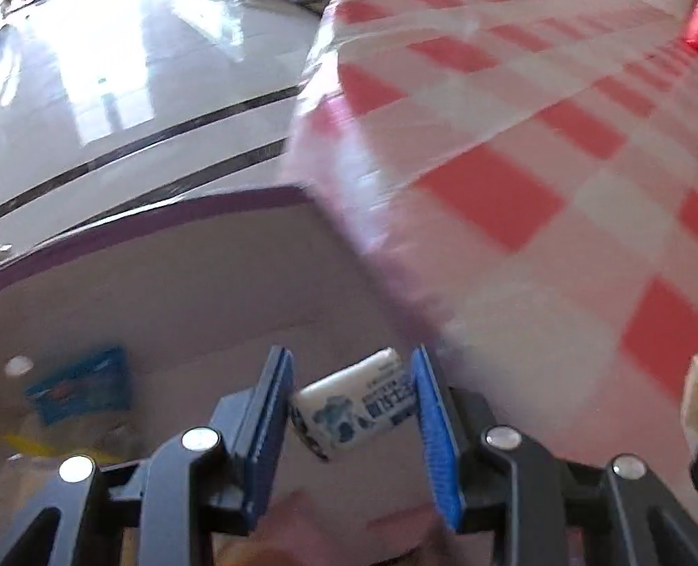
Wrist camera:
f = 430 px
How far is the point at x=25, y=124 from me, looking through this camera?
(1) 1504 millimetres (2) 3125 millimetres
(1) 1504 millimetres
What's the camera-distance offset of the point at x=25, y=45 beyond the point at x=408, y=474?
(1) 1147 millimetres (2) 688 millimetres (3) 3181 millimetres (4) 1910 millimetres
(4) 1910 millimetres
What is the distance between the camera and the point at x=250, y=242?
(1) 316 millimetres (2) 210 millimetres
(2) 210 millimetres
Find the distance between the point at x=154, y=21 and the camera.
(1) 2227 millimetres (2) 1564 millimetres (3) 3171 millimetres (4) 1098 millimetres
(1) 2227 millimetres
In this picture, how far from the camera is the point at x=664, y=263?
(1) 93 millimetres (2) 53 millimetres (3) 166 millimetres
(3) 166 millimetres
depth from camera for the point at x=478, y=8
(1) 746 millimetres (2) 366 millimetres
(2) 366 millimetres
